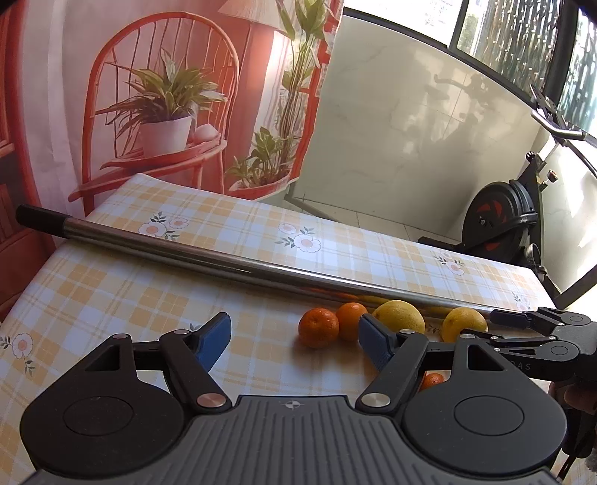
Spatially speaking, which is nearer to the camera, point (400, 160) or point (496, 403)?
point (496, 403)

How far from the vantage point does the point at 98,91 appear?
34.5 cm

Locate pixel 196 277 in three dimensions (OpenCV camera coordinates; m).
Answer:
(-0.107, 0.028, 0.296)

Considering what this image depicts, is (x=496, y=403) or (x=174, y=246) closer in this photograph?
(x=496, y=403)

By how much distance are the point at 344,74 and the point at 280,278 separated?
1131mm

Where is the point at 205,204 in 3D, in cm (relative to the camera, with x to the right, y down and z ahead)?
(-13.5, -7.4, 41.0)

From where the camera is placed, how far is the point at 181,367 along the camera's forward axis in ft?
0.24

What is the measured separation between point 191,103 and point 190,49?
0.13 metres

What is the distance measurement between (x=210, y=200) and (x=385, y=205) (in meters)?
1.21

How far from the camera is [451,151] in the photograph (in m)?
1.22

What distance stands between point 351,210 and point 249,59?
101.0cm

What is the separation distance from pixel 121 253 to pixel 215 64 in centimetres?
50.6

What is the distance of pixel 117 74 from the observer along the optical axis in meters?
0.36

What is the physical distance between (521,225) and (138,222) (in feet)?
4.24

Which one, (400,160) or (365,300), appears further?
(400,160)

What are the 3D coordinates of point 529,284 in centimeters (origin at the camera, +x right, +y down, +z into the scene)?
(52.1, 7.2, 45.1)

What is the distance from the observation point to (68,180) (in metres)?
0.39

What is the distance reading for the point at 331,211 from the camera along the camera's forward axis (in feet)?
4.65

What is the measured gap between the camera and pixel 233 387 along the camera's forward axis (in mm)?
212

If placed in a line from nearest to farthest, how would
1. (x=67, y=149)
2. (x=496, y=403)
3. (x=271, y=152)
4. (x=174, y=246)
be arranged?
(x=496, y=403) → (x=174, y=246) → (x=67, y=149) → (x=271, y=152)

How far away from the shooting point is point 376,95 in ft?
3.58

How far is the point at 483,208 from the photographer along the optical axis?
3.803 feet

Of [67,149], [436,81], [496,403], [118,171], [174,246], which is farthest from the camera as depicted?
[436,81]
